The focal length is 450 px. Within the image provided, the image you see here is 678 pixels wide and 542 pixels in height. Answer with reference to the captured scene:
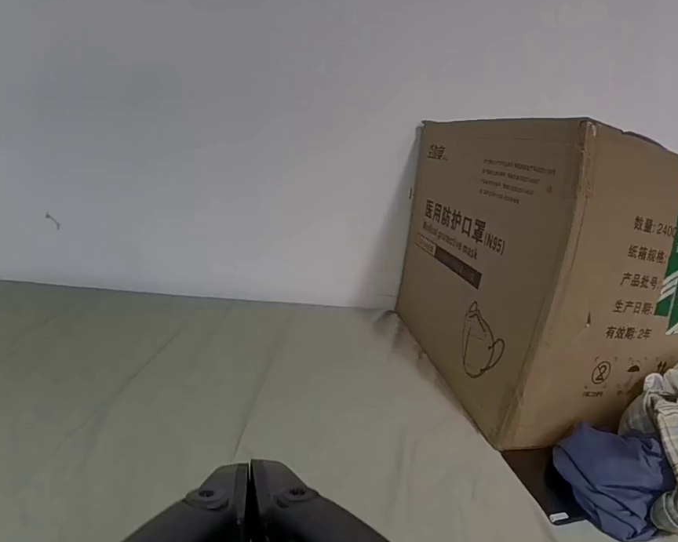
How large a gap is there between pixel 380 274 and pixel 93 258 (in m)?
0.76

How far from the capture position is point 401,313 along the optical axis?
1.16m

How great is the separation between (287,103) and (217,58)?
20.1 centimetres

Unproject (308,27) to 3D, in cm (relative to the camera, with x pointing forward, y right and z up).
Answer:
(97.6, -5.6, 58.8)

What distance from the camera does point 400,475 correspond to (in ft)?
1.85

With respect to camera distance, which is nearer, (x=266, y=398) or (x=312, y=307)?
(x=266, y=398)

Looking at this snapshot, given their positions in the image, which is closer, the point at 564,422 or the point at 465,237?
the point at 564,422

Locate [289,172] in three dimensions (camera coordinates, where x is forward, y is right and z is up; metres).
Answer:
(1.072, -0.116, 0.243)

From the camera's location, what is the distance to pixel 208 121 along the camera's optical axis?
99.6 cm

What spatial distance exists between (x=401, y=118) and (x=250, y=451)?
34.03 inches

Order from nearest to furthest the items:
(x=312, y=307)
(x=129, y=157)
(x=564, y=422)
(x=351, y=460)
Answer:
(x=351, y=460)
(x=564, y=422)
(x=129, y=157)
(x=312, y=307)

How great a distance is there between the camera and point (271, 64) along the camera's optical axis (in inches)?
38.86

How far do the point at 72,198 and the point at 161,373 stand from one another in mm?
584

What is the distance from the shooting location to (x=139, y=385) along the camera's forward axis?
0.65 meters

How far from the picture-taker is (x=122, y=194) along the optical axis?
1001 millimetres

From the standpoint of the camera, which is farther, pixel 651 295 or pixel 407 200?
pixel 407 200

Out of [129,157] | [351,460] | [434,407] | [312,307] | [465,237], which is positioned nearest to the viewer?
[351,460]

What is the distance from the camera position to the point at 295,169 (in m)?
1.07

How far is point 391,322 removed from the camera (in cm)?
111.8

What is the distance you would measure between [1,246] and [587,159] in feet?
4.29

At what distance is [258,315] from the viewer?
1022 mm

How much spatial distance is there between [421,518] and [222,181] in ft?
2.80

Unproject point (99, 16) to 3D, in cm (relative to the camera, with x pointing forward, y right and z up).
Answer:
(86.0, -55.7, 63.3)
